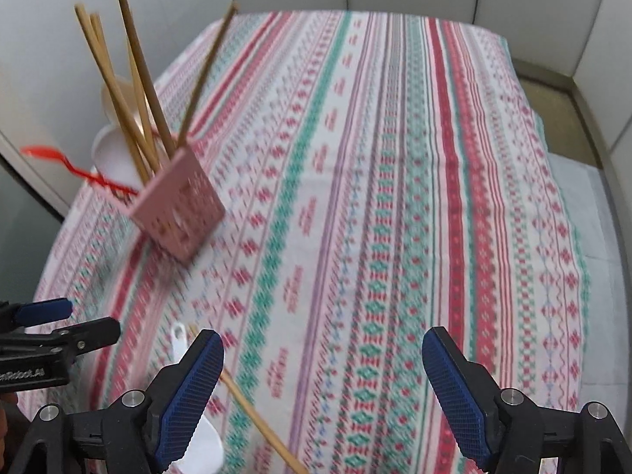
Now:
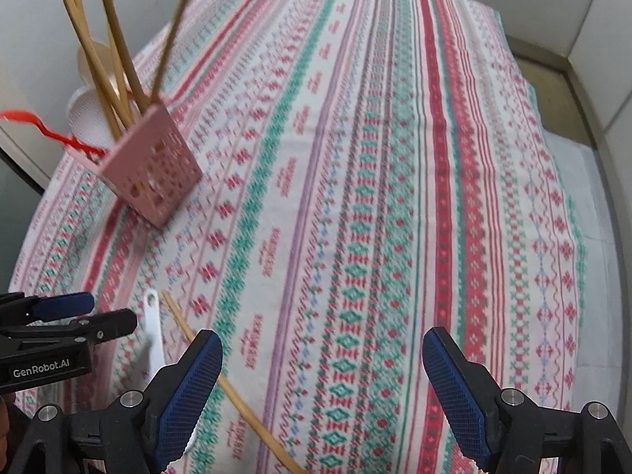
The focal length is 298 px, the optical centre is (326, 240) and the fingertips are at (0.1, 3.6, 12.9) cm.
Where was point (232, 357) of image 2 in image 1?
[259, 388]
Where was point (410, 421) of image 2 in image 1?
[425, 444]
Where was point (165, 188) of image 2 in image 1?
[190, 226]
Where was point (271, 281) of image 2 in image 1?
[296, 316]
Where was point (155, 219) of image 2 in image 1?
[181, 255]
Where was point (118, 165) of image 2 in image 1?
[148, 206]
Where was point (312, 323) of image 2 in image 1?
[335, 357]
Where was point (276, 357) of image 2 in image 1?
[300, 388]
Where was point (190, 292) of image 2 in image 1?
[217, 327]
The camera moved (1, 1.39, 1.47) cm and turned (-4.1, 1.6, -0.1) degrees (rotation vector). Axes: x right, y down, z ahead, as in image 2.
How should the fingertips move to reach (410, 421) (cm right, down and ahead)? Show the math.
Same point in image 1: (425, 444)
Lens distortion: too large to triangulate
Estimated depth: about 17.2 cm
Right of the camera: about 5.7 cm
Down from the camera: about 12.5 cm
From the fingertips = (right, down, depth) - fingertips = (5.7, 12.5, 17.2) - (0.1, 3.6, 12.9) = (5.6, 8.9, 4.3) cm
If I closed now, would that point be between the fingertips? no
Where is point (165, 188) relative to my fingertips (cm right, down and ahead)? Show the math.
Same point in image 1: (190, 226)
Lens distortion: too large to triangulate
Estimated depth: about 21.9 cm
Right of the camera: about -13.4 cm
Down from the camera: about -4.3 cm
From the fingertips = (right, down, depth) - fingertips = (-13.4, -4.3, 21.9) - (0.1, 3.6, 12.9) = (-13.5, -7.9, 9.0) cm
If I closed now, would that point be between the fingertips? no
